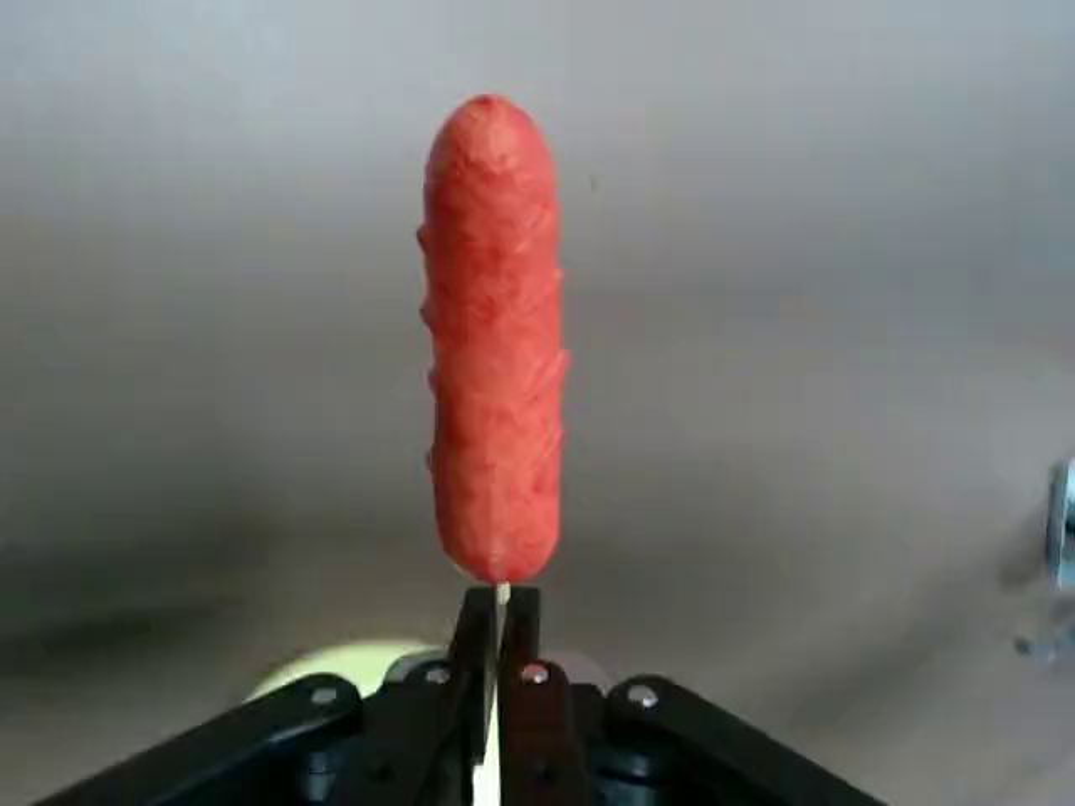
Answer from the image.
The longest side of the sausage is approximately 9.5 centimetres.
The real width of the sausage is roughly 2.6 centimetres.
